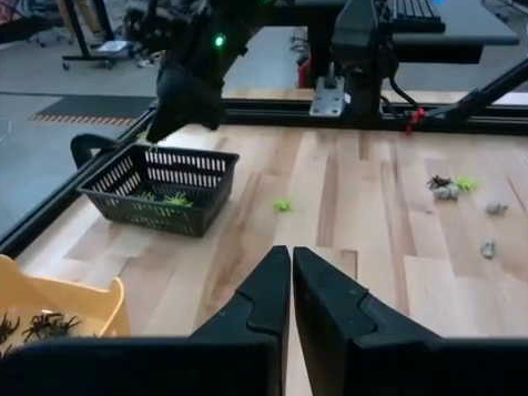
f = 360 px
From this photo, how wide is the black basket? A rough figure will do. 16 centimeters.
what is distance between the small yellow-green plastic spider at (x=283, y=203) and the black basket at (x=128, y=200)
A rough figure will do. 18 centimeters.
